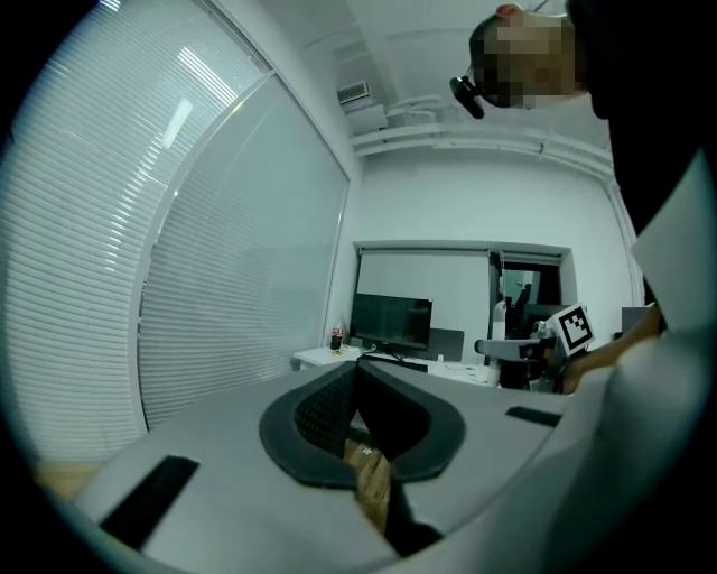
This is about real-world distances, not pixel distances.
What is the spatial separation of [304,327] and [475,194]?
189.5 centimetres

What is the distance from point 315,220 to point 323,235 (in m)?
0.144

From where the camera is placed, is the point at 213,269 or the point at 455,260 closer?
the point at 213,269

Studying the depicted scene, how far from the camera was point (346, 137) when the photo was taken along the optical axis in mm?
1399

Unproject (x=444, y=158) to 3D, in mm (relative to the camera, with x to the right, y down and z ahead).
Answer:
(986, -1383, 1489)

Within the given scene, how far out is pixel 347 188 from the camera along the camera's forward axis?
151.7 centimetres

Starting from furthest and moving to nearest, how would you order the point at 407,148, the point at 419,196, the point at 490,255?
the point at 407,148 > the point at 419,196 > the point at 490,255

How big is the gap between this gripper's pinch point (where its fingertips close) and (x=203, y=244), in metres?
0.734

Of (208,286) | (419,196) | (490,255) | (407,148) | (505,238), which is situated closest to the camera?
(208,286)

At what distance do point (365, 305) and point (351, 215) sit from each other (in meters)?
0.911

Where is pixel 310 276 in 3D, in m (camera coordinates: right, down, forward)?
(-0.310, -0.048, 1.156)

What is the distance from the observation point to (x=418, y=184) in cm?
154.3

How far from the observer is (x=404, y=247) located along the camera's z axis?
1.591 meters

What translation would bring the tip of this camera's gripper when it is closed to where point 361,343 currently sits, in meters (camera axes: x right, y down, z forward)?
(0.050, 0.519, 1.431)

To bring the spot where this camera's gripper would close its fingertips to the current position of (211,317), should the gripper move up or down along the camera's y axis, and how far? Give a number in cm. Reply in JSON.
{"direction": "down", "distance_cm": 8.6}

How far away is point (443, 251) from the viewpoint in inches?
57.40

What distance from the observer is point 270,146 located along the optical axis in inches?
27.62

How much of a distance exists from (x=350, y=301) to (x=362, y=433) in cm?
122.7

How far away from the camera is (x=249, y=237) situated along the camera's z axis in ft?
2.286

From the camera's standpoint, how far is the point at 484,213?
123.3 centimetres

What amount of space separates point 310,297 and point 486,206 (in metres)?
1.714

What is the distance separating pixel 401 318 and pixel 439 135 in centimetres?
182.6

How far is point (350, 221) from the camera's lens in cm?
160.1

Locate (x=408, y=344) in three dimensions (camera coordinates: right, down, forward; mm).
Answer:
(384, 446, 1149)

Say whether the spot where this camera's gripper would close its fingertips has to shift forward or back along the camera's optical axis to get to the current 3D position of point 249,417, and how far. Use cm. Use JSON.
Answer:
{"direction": "back", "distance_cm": 6.0}

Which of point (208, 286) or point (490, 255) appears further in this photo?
point (490, 255)
